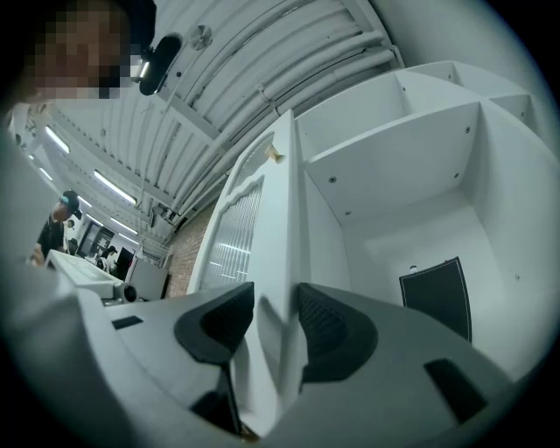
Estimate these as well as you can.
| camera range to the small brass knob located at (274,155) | 18.2 cm |
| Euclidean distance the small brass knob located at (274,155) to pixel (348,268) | 31.0 cm |
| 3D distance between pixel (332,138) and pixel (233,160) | 109.7 cm |
